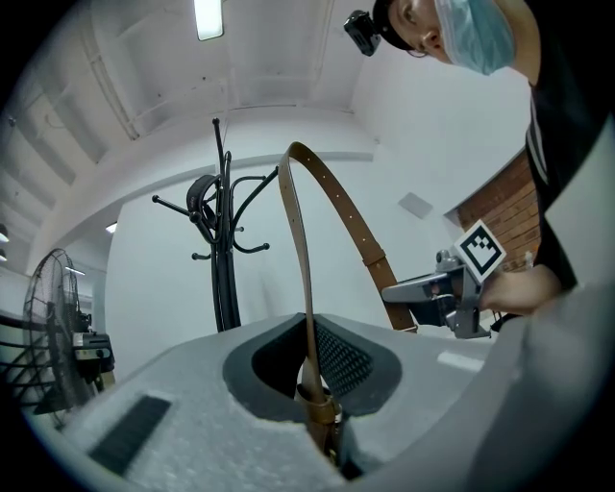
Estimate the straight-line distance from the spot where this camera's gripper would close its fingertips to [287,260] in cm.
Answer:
63.2

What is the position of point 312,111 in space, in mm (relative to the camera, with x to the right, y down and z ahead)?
(56, -1588, 1371)

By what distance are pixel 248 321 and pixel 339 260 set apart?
0.546 m

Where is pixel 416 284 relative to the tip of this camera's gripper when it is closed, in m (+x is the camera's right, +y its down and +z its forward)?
(0.154, 0.006, 0.073)

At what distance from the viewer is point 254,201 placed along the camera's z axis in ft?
2.788

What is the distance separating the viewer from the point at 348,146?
1126mm

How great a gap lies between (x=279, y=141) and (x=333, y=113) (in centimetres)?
101.5

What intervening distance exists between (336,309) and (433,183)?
1.123 metres

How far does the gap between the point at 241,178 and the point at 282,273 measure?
1.517 ft

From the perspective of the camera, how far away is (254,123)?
45.31 inches

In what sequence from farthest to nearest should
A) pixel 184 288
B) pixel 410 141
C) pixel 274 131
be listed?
1. pixel 274 131
2. pixel 410 141
3. pixel 184 288

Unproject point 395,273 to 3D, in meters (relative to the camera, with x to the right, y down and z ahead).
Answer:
(0.515, 0.168, 0.773)

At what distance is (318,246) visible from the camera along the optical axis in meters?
0.786

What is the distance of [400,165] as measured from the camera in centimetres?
107.6

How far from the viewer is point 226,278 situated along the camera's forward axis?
0.309 meters

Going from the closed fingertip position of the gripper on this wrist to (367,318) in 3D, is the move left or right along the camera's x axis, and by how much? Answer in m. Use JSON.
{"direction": "right", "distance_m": 0.293}

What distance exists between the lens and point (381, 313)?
2.213 ft

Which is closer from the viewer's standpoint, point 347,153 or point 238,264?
point 238,264

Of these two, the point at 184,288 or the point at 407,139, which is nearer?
the point at 184,288

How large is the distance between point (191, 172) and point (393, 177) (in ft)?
5.392

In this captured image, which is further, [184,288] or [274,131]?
[274,131]

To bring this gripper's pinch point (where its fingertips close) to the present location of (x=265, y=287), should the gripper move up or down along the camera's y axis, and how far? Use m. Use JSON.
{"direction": "down", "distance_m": 0.153}

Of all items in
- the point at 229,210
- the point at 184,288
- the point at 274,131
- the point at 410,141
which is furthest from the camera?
the point at 274,131

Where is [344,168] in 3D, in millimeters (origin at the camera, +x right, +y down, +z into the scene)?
(294, -619, 1077)

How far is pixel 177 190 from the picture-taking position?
2.738 feet

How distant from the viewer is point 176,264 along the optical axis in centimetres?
64.1

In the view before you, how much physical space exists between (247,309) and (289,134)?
1389 mm
